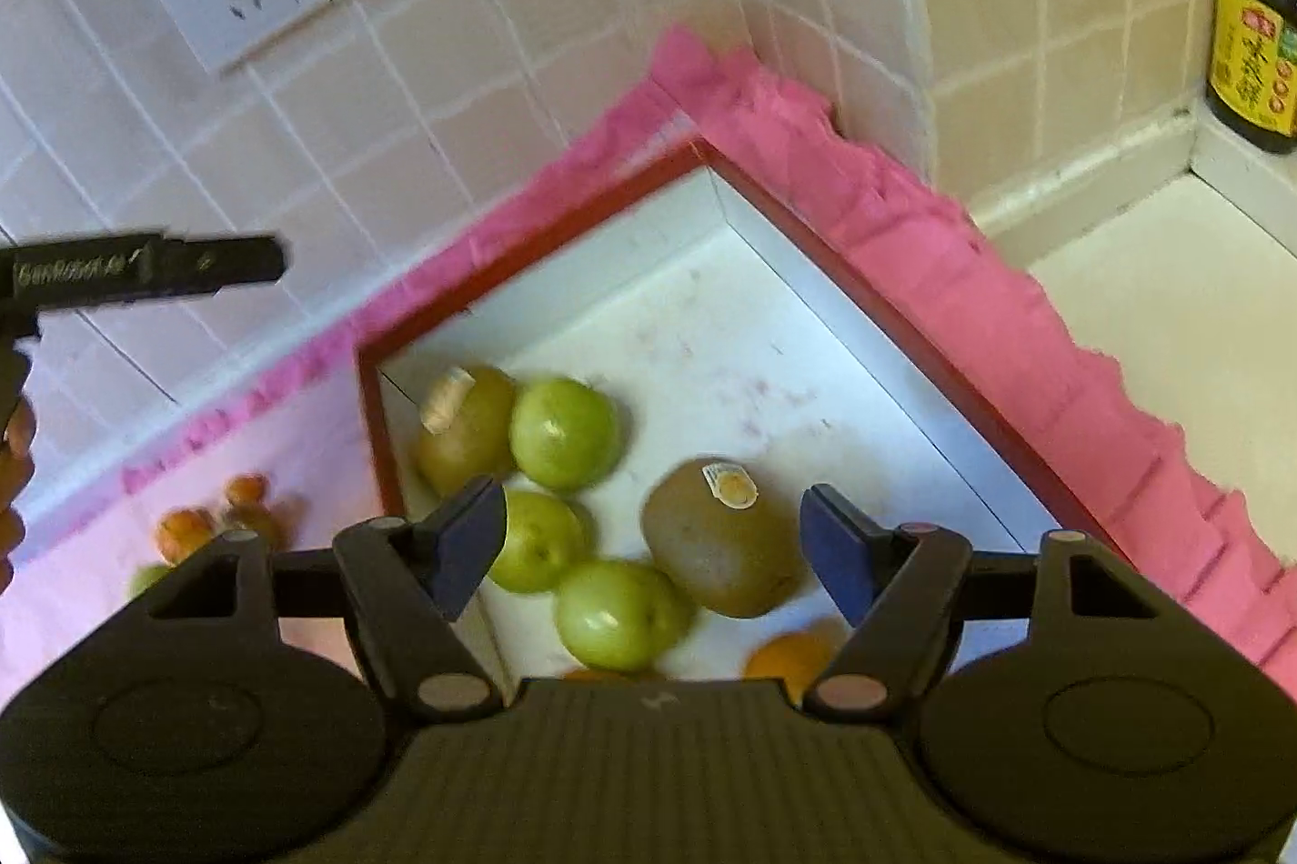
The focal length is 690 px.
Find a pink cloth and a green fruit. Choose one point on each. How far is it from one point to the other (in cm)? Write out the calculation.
Pink cloth: pixel (1186, 533), depth ≈ 20.1 cm
Green fruit: pixel (564, 426), depth ≈ 29.4 cm
Difference in the image plane ≈ 25.1 cm
Depth difference = 29.4 − 20.1 = 9.3 cm
Distance = √(difference in the image plane² + depth difference²) = √(25.1² + 9.3²) = 26.8 cm
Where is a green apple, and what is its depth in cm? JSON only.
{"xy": [619, 610], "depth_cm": 23.4}
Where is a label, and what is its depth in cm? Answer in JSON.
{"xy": [731, 483], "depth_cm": 24.4}
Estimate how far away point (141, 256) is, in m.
0.17
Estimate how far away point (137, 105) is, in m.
0.31
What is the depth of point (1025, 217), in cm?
33.9
